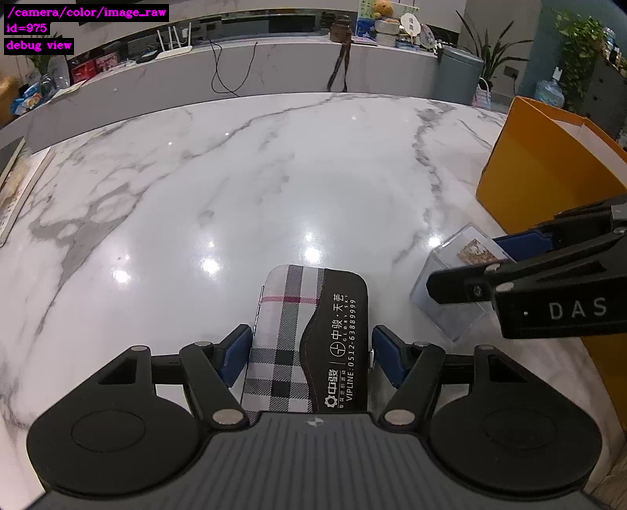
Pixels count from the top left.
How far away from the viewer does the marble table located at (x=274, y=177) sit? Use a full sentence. The scene depth at the marble table located at (x=274, y=177) is 0.26m.
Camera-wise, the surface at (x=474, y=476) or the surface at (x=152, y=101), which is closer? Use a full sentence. Out of the surface at (x=474, y=476) and the surface at (x=152, y=101), closest to the camera is the surface at (x=474, y=476).
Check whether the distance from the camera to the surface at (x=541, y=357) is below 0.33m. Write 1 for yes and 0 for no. 1
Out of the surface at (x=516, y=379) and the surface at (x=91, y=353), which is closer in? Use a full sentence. In the comparison between the surface at (x=516, y=379) and the surface at (x=91, y=353), the closer to the camera is the surface at (x=516, y=379).
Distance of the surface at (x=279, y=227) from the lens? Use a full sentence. The depth of the surface at (x=279, y=227) is 0.22m.
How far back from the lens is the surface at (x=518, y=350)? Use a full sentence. The surface at (x=518, y=350) has a depth from the camera of 0.16m.
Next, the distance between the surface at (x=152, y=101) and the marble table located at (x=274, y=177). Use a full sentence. A straight line from the surface at (x=152, y=101) to the marble table located at (x=274, y=177) would be 1.51m long.
